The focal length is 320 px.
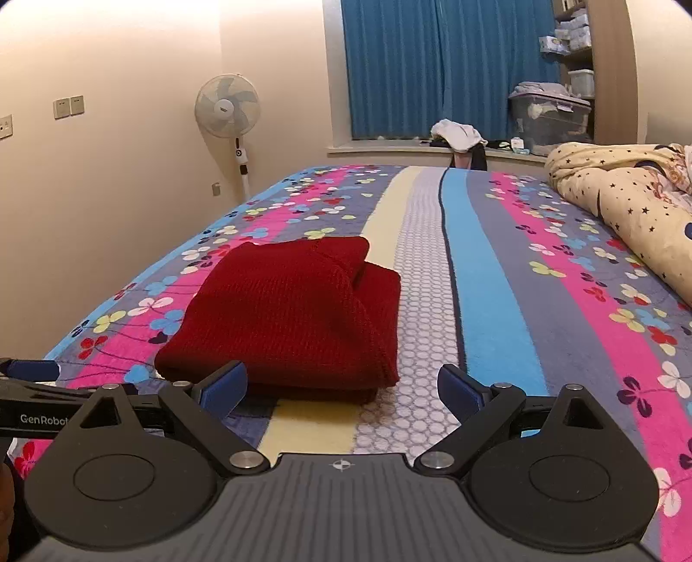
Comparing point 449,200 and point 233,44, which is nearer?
point 449,200

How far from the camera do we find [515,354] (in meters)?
0.36

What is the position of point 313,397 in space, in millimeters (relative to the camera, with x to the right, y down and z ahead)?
(-29, 109, 318)

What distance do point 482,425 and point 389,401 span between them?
0.861 ft

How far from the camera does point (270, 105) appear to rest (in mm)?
1950

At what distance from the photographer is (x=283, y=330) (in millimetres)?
322

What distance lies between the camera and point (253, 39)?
1725 mm

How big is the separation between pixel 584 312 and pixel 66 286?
67.86 inches

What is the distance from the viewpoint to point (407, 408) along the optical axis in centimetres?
30.6

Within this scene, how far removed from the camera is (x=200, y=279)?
59.0 cm

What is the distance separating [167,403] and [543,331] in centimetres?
45.4

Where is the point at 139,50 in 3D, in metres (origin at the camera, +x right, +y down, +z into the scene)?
(-1.091, -1.287, 1.112)

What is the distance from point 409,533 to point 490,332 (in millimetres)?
406

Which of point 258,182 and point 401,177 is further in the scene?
point 258,182

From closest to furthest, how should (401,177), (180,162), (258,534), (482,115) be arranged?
(258,534), (401,177), (180,162), (482,115)

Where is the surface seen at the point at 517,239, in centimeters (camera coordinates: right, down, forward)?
(42.2, -12.2, 69.5)

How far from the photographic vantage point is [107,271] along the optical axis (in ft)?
4.20

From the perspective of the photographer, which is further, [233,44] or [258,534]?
[233,44]

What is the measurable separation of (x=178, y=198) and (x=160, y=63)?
870mm

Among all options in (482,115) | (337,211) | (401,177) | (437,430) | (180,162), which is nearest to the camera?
(437,430)

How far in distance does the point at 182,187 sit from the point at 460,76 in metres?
2.25

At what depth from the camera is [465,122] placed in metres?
2.26

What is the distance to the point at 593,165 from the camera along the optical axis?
90.0cm
